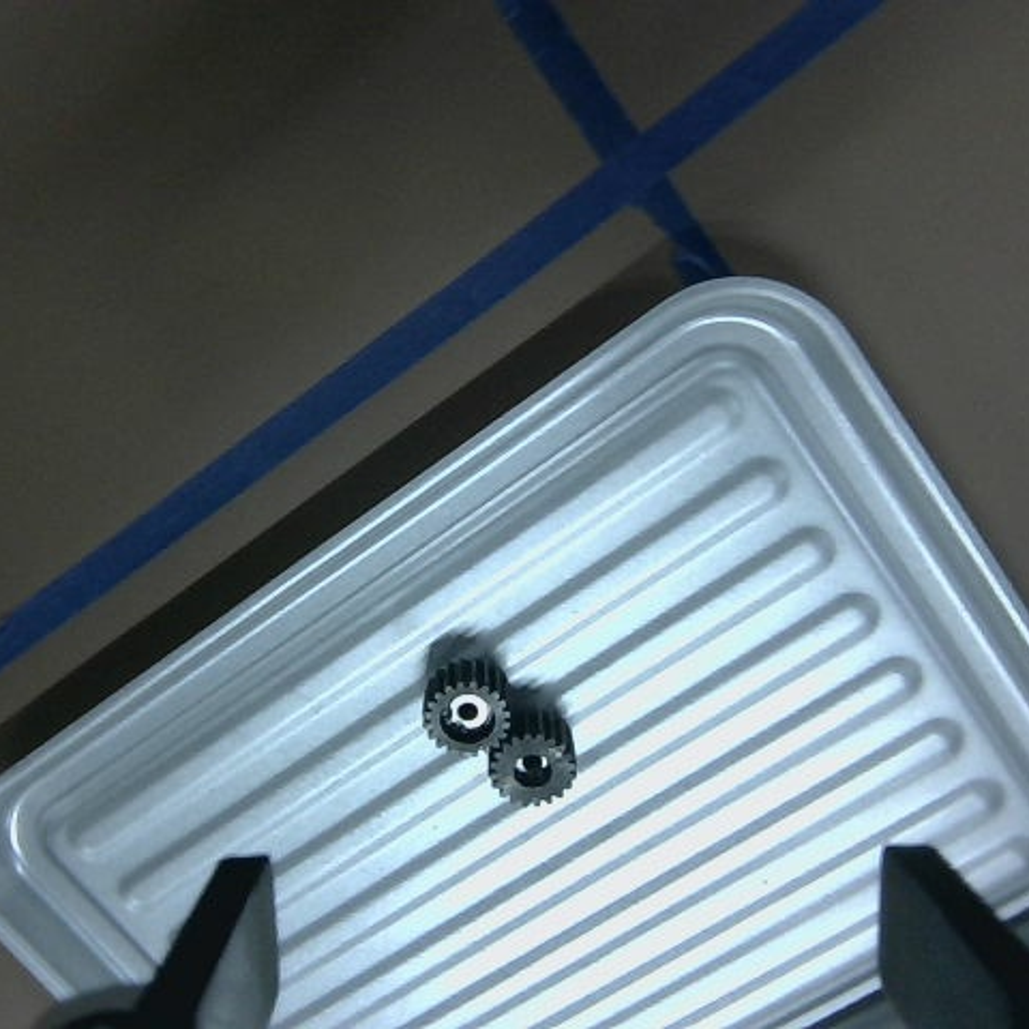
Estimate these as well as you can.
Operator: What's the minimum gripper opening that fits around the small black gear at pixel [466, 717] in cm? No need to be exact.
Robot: My estimate is 2 cm.
